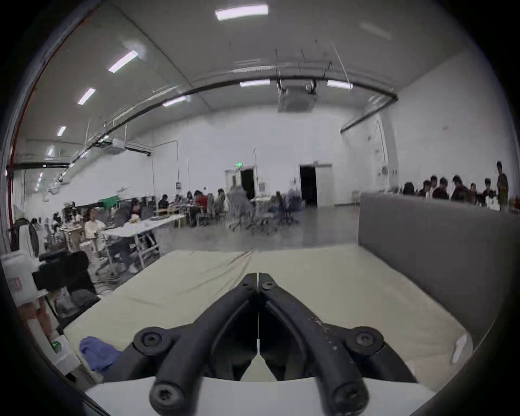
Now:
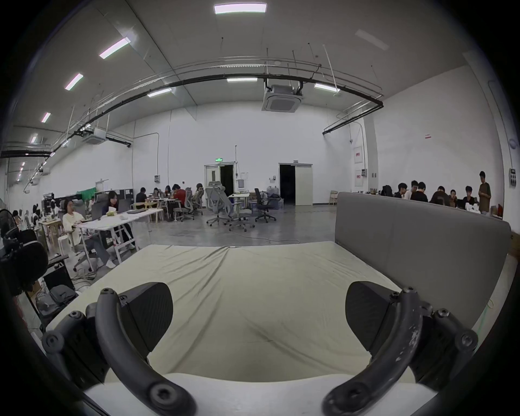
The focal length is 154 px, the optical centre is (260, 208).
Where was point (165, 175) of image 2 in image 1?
[187, 181]
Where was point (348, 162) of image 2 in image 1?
[368, 160]
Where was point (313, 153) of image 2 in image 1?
[332, 153]
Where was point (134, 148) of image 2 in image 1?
[154, 157]
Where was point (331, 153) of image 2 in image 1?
[351, 151]
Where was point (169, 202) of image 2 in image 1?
[191, 208]
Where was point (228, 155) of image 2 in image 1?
[248, 159]
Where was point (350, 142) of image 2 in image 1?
[368, 139]
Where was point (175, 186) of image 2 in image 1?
[197, 192]
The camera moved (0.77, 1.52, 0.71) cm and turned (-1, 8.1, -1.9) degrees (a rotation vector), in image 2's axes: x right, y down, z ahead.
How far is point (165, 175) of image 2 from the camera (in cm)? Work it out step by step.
Same point in image 1: (187, 181)
Lens distortion: too large to triangulate
Estimated depth ~ 671.3 cm
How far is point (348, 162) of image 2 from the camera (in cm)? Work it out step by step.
Same point in image 1: (368, 160)
Lens distortion: too large to triangulate
Estimated depth ~ 712.9 cm
